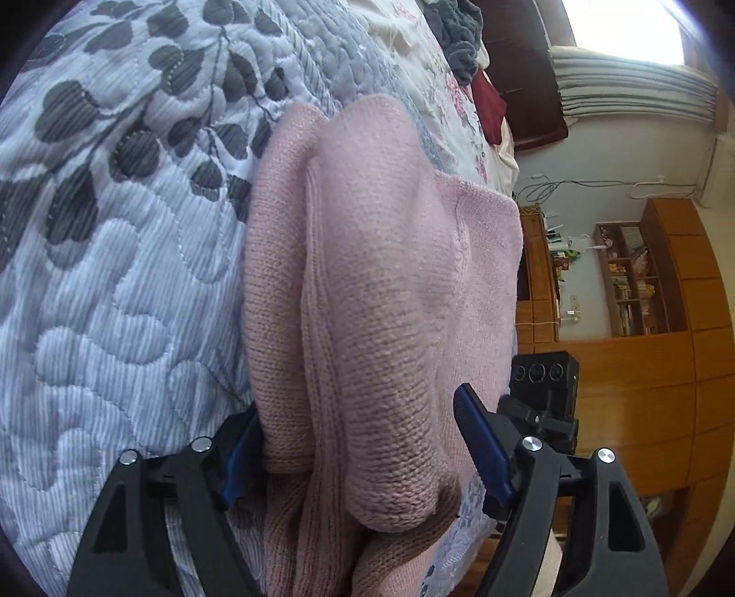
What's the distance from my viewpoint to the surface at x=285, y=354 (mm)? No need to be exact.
90 millimetres
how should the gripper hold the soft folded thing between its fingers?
Gently, without snagging the fabric
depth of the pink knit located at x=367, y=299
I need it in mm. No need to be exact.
72 millimetres
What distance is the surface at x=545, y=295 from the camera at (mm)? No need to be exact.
1793 millimetres
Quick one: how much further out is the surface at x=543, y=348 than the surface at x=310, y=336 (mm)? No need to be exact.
1593 millimetres
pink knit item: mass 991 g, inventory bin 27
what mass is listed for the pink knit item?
The pink knit item's listed mass is 991 g.
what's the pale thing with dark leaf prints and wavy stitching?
It's a quilted bed cover.
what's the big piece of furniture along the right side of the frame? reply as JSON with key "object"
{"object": "wooden cabinet"}
